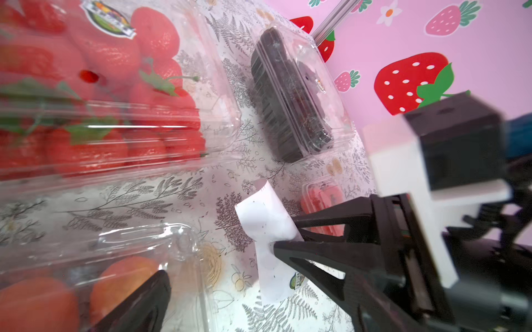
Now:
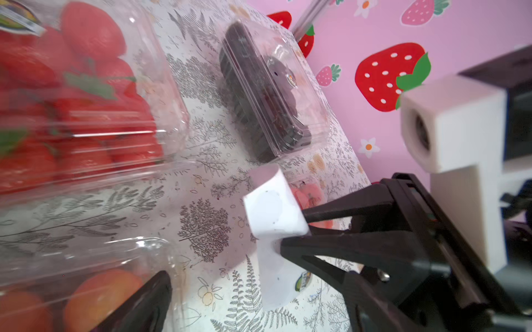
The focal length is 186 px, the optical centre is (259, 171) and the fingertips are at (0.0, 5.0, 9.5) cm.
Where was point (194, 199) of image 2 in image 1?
[227, 192]
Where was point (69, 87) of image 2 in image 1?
[139, 83]
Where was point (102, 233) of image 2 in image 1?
[154, 215]
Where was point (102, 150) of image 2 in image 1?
[160, 141]
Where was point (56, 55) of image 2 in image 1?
[131, 54]
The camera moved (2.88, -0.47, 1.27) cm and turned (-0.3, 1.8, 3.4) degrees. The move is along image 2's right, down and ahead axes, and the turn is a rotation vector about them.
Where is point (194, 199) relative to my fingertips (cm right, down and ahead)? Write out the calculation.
Match in image 1: (227, 192)
Lens distortion: small
With the camera's turn undone = (227, 192) rotated by (0.3, -1.8, -3.4) degrees = (222, 193)
Shift in x = 222 - 194 = 28 px
Pixels from centre = 222 - 259 = -37 px
Depth = (focal length * move right - pixels from centre * move ahead) / shift = (186 * 2.88 - (-37) * 1.27) / 28 = (535.68 - (-46.99)) / 28 = 582.67 / 28 = 20.8 cm
Right of the camera ~ -7.3 cm
Down from the camera ~ 2.9 cm
Offset = (right, down, depth) - fingertips = (-7.3, 2.9, 20.8) - (0.0, 5.0, 9.5) = (-7.3, -2.1, 11.3) cm
If I closed now, would that point be between the fingertips? no
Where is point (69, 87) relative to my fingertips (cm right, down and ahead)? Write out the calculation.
Match in image 1: (139, 83)
Lens distortion: small
With the camera's turn undone = (139, 83) rotated by (0.3, -1.8, -3.4) degrees = (125, 88)
Shift in x = 125 - 69 = 56 px
Pixels from centre = 125 - 259 = -134 px
Depth = (focal length * move right - pixels from centre * move ahead) / shift = (186 * 2.88 - (-134) * 1.27) / 56 = (535.68 - (-170.18)) / 56 = 705.86 / 56 = 12.6 cm
Right of the camera ~ -12.9 cm
Down from the camera ~ -5.4 cm
Offset = (right, down, depth) - fingertips = (-12.9, -5.4, 12.6) - (0.0, 5.0, 9.5) = (-12.9, -10.4, 3.1) cm
If I closed now, would that point be between the fingertips? no
